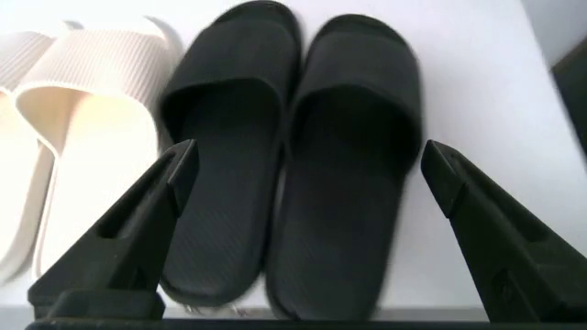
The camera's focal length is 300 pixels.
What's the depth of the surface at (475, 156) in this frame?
25.0 centimetres
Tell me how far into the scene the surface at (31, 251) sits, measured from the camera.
24.4 centimetres
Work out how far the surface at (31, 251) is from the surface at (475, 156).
37.5 centimetres
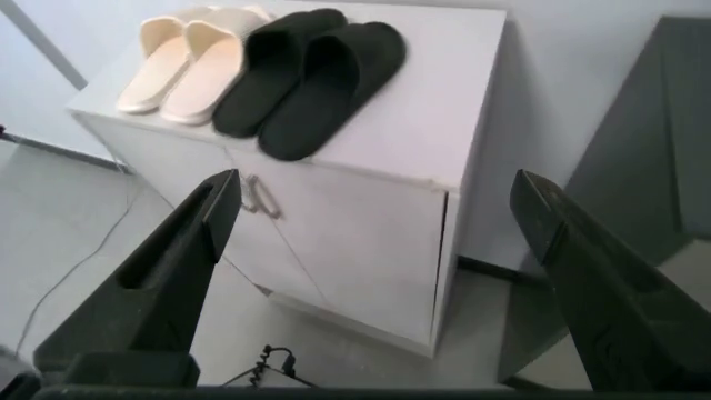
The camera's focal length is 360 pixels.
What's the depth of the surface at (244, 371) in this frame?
86.1 centimetres
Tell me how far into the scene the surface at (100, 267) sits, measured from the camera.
105.7 centimetres
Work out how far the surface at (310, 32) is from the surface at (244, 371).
78.2 centimetres
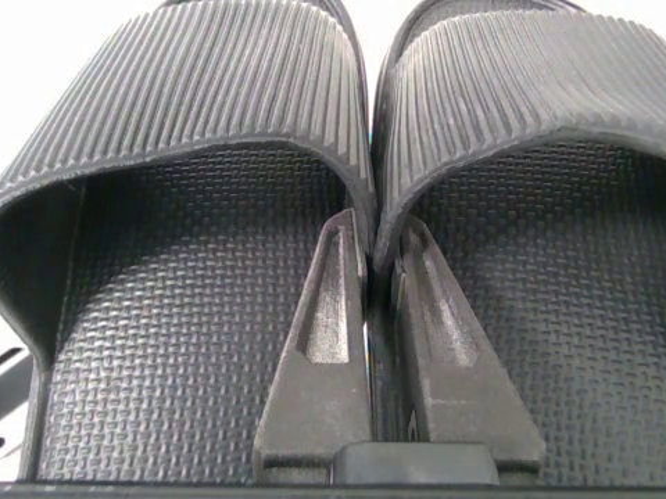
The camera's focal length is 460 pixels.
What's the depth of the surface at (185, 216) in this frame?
13.8 centimetres
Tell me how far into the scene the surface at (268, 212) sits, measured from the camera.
13.6 centimetres
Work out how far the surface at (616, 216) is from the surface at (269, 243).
10.2 centimetres
